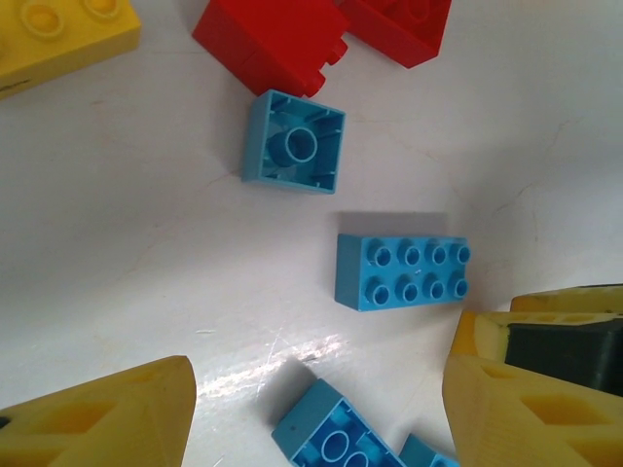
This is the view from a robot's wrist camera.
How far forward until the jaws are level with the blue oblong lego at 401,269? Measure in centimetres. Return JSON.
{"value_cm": 7.6}

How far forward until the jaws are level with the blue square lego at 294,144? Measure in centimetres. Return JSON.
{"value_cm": 7.6}

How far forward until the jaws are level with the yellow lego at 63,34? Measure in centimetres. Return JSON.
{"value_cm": 4.9}

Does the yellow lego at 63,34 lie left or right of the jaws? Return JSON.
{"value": "left"}

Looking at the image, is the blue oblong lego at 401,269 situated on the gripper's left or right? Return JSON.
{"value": "right"}

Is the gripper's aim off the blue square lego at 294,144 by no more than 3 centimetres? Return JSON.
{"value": false}

